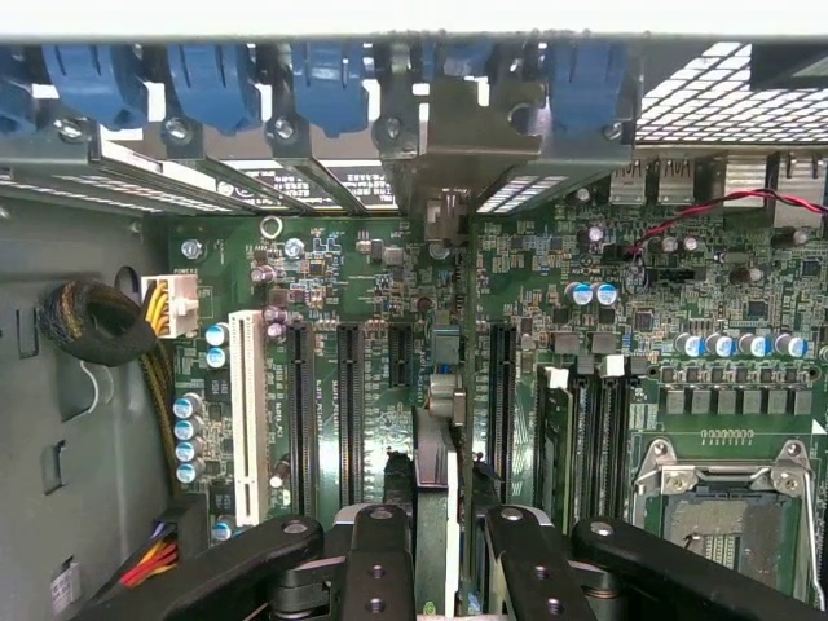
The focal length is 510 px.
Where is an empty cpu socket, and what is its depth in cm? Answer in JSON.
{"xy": [725, 505], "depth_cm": 21.2}
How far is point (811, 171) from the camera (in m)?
0.17
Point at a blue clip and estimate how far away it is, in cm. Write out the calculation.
Location: (207, 79)
Opposite edges: (175, 91), (255, 84)
Apparent span = √((255 - 175)² + (91 - 84)²) = 80 px
Actual span ≈ 1.3 cm
Distance = focal length · actual span / apparent span = 510 · 1.3 / 80 = 8.3 cm
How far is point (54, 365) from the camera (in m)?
0.15
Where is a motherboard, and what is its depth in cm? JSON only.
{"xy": [362, 258], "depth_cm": 20.5}
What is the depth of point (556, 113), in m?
0.09
